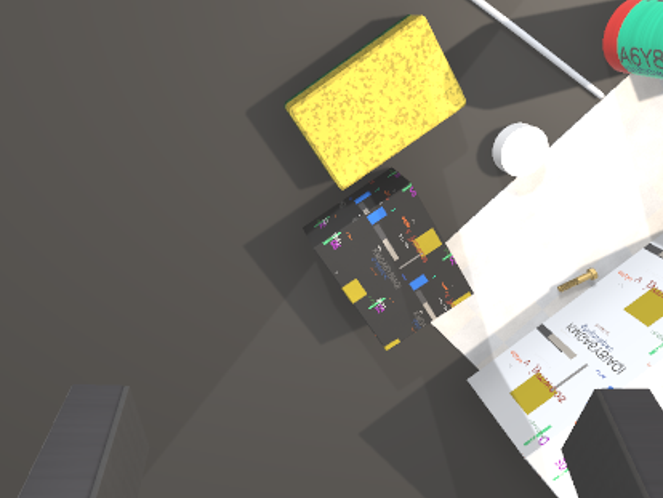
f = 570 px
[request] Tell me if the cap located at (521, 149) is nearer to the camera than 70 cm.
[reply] yes
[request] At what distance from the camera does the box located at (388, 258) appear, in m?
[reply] 0.394 m
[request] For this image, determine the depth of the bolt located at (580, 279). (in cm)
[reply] 48.3 cm
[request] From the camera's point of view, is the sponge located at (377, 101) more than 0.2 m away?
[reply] yes
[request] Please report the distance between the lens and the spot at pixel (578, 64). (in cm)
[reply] 41.4 cm
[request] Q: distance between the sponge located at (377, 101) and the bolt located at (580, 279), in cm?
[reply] 24.7 cm
